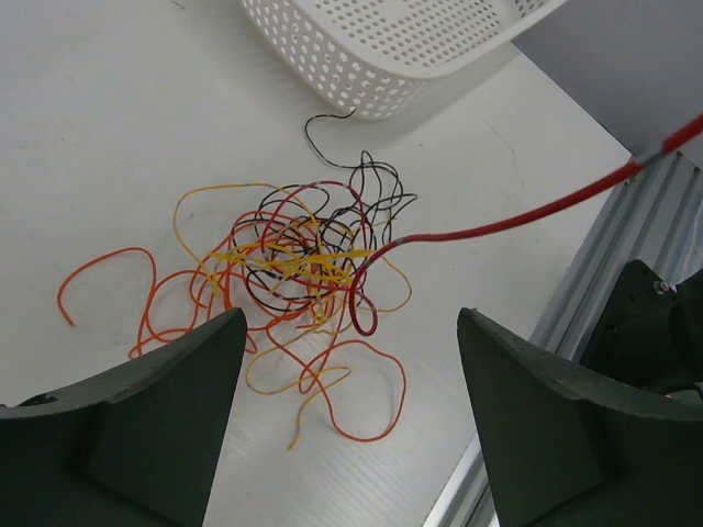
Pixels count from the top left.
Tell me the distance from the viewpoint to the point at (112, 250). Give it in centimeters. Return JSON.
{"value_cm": 27.6}
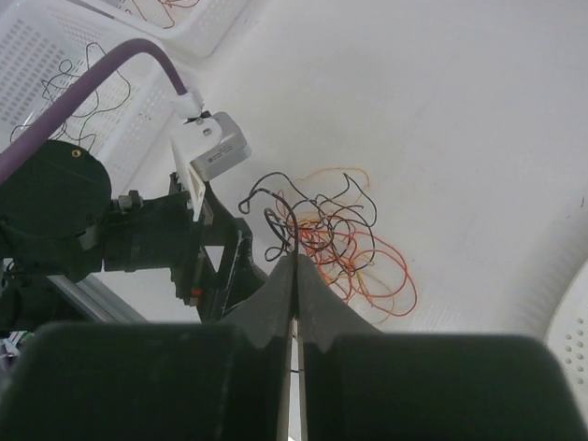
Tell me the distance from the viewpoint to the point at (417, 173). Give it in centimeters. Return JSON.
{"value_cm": 47.5}
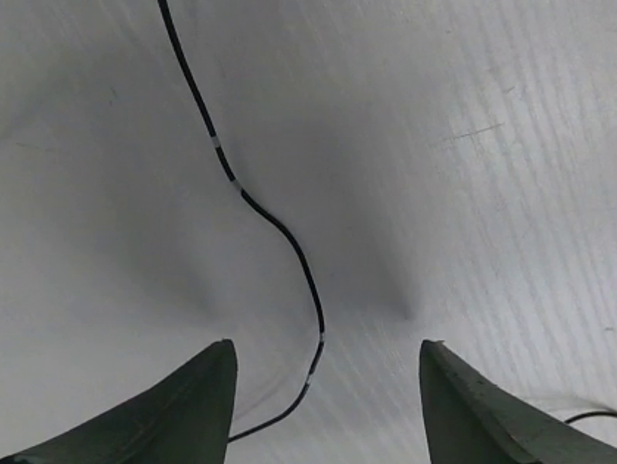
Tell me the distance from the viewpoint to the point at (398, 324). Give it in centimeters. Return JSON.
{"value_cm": 15.9}
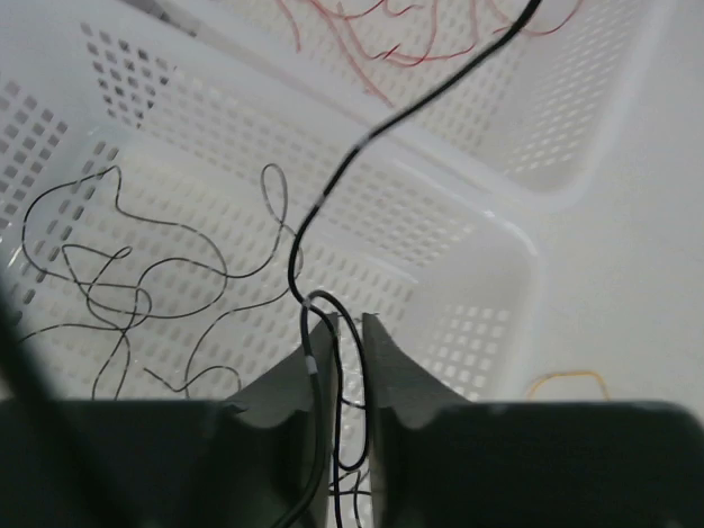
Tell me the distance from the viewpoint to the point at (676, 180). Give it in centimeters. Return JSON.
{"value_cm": 41.4}
